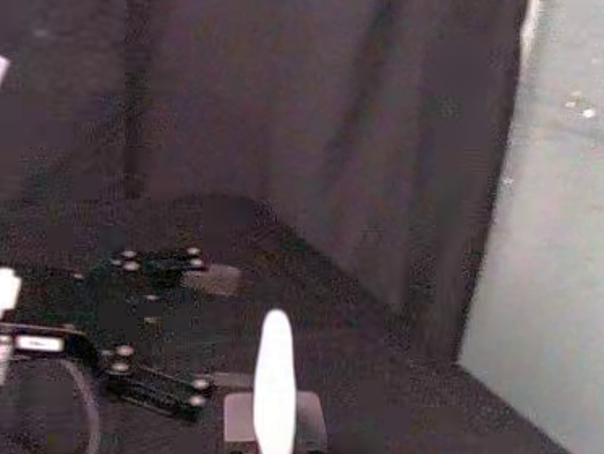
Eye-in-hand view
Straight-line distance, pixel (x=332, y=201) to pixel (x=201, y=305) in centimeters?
Roughly 34.2cm.
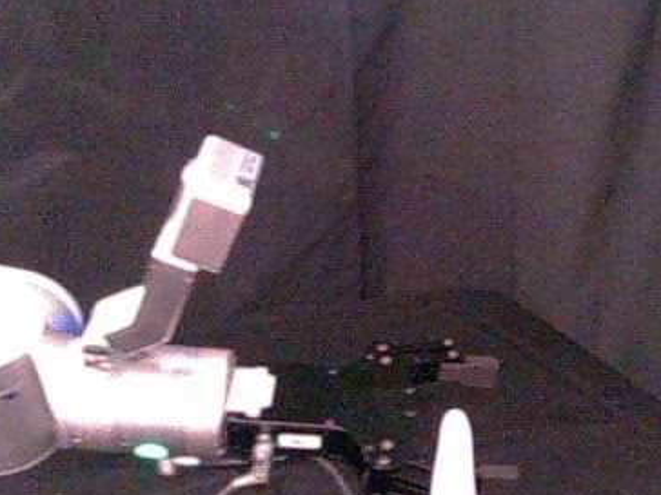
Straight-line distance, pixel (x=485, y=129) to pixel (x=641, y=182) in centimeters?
Roughly 20.1cm.
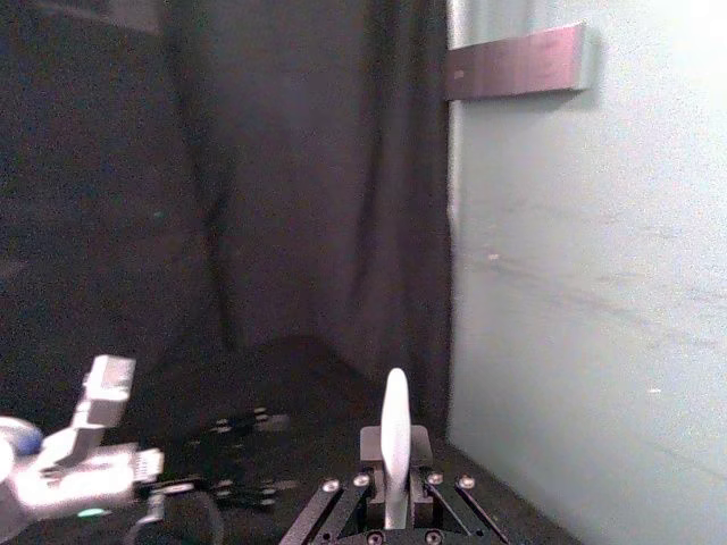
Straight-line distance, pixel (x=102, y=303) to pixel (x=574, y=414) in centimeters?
Roughly 85.8cm.
